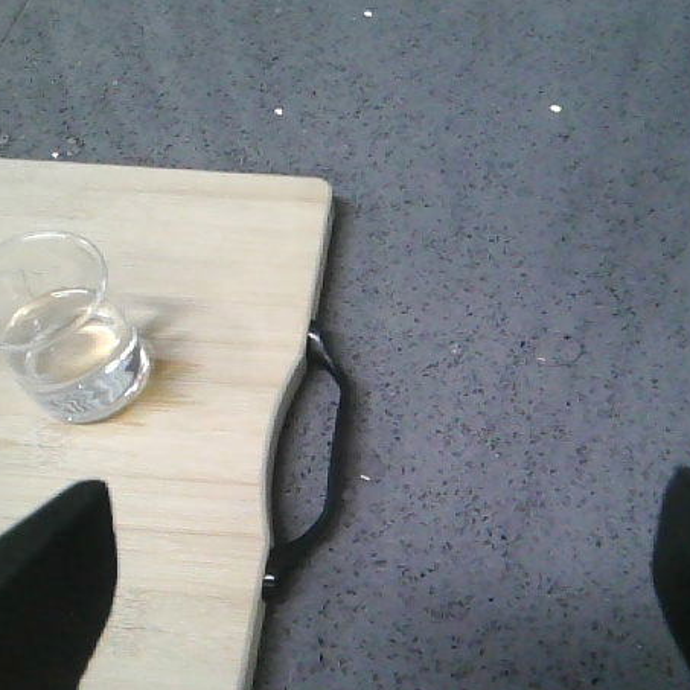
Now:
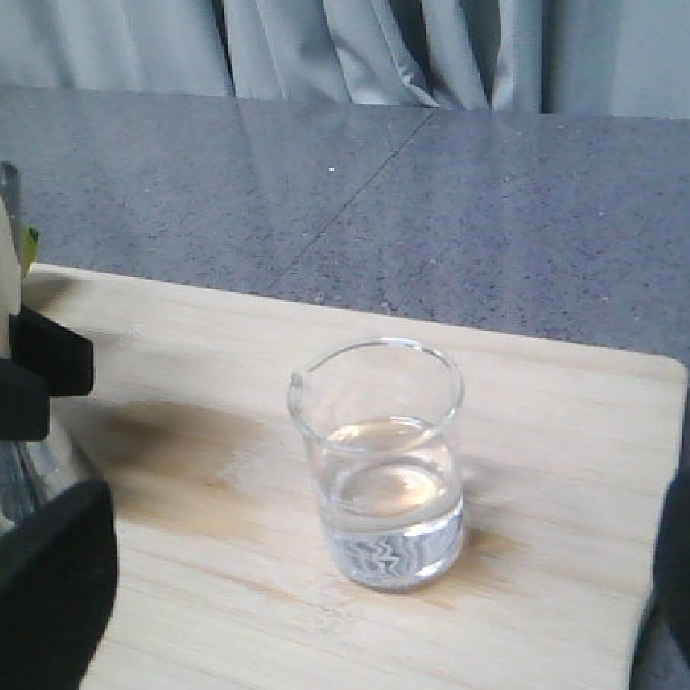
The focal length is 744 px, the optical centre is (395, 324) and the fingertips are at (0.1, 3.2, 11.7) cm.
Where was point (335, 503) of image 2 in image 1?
[28, 379]
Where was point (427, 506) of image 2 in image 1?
[108, 357]
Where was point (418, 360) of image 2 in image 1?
[65, 246]
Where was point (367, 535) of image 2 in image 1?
[59, 394]
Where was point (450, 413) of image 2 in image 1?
[102, 283]
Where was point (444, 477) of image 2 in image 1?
[118, 329]
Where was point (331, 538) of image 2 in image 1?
[34, 398]
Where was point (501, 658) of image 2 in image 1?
[180, 453]
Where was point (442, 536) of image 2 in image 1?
[127, 374]
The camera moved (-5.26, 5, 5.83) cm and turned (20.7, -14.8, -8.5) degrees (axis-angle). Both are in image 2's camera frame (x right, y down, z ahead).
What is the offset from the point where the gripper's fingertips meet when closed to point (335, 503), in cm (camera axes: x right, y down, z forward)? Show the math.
Same point in image 1: (28, 379)
Lens distortion: small
Without the rotation = (28, 379) rotated by (-20.7, 14.8, 8.5) degrees = (202, 608)
Parallax in x = 202 - 335 = -133 px
Pixels from centre = 202 - 395 = -193 px
Depth = (focal length * move right - pixels from centre * move ahead) / parallax = (744 * (-5.26) - (-193) * 5.83) / (-133) = (-3913.44 - (-1125.19)) / (-133) = -2788.25 / (-133) = 21.0 cm
Right of the camera = (x - centre x) * depth / focal length = (335 - 395) * 21.0 / 744 = -1.7 cm
Down from the camera = (y - centre y) * depth / focal length = (503 - 324) * 21.0 / 744 = 5.1 cm
Offset = (right, down, depth) - fingertips = (-1.7, 5.1, 21.0) - (0.1, 3.2, 11.7) = (-1.8, 1.9, 9.3) cm
Between the fingers? no
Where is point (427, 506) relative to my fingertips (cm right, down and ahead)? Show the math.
Same point in image 1: (108, 357)
Lens distortion: small
Without the rotation = (108, 357) rotated by (-20.7, 14.8, 8.5) degrees = (279, 601)
Parallax in x = 279 - 427 = -148 px
Pixels from centre = 279 - 395 = -116 px
Depth = (focal length * move right - pixels from centre * move ahead) / parallax = (744 * (-5.26) - (-116) * 5.83) / (-148) = (-3913.44 - (-676.28)) / (-148) = -3237.16 / (-148) = 21.9 cm
Right of the camera = (x - centre x) * depth / focal length = (427 - 395) * 21.9 / 744 = 0.9 cm
Down from the camera = (y - centre y) * depth / focal length = (506 - 324) * 21.9 / 744 = 5.4 cm
Offset = (right, down, depth) - fingertips = (0.9, 5.4, 21.9) - (0.1, 3.2, 11.7) = (0.8, 2.2, 10.2) cm
Between the fingers? no
